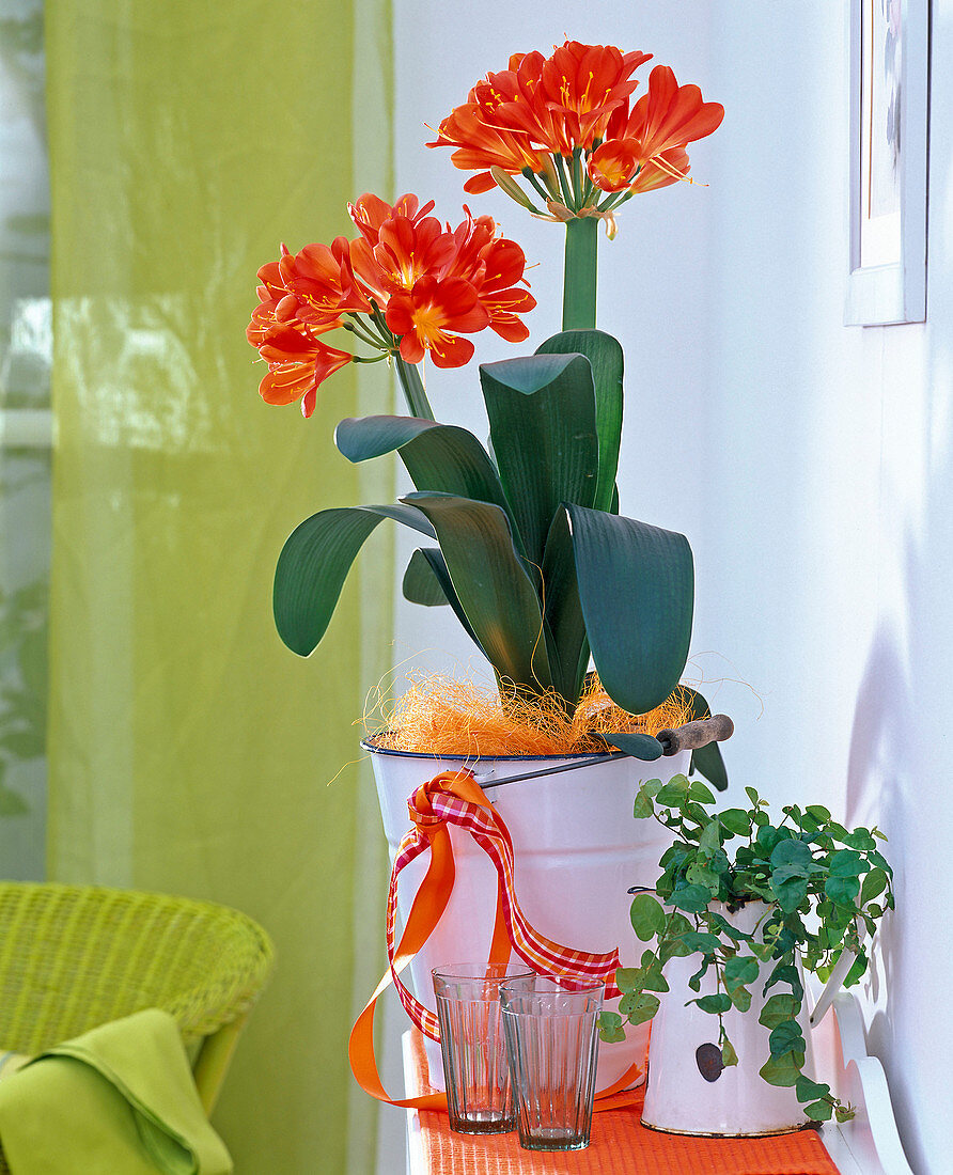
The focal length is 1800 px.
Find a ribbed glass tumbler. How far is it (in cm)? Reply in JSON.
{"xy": [552, 1060], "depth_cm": 124.5}
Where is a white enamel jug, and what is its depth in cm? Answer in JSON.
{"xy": [698, 1054], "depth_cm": 127.0}
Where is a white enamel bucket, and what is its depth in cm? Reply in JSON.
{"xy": [548, 858], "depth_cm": 132.8}
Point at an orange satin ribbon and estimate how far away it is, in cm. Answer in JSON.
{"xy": [425, 925], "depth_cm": 133.5}
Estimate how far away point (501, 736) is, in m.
1.369
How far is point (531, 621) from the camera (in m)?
1.399
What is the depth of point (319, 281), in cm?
138.3
